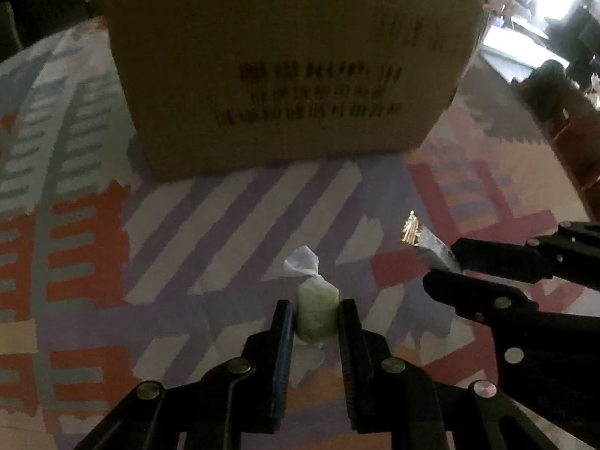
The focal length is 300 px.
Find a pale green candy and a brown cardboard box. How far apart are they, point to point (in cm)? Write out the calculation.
Pale green candy: pixel (317, 296), depth ≈ 12.2 cm
Brown cardboard box: pixel (254, 50), depth ≈ 13.2 cm
Gap in the image plane ≈ 12.3 cm
Depth gap = 13.2 - 12.2 = 1.0 cm
Distance = sqrt(gap in the image plane^2 + depth gap^2) = sqrt(12.3^2 + 1.0^2) = 12.3 cm
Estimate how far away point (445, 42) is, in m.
0.149
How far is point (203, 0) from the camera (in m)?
0.097
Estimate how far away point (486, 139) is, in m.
0.308
